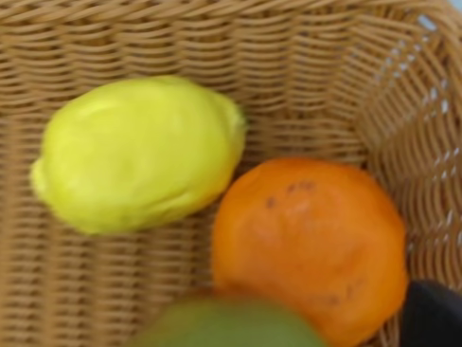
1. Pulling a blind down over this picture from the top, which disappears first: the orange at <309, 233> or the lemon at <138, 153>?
the lemon
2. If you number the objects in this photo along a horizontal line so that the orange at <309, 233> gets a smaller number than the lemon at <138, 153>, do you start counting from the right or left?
right
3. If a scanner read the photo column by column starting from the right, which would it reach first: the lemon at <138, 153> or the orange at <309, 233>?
the orange
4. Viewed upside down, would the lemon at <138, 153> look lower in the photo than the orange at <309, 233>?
yes
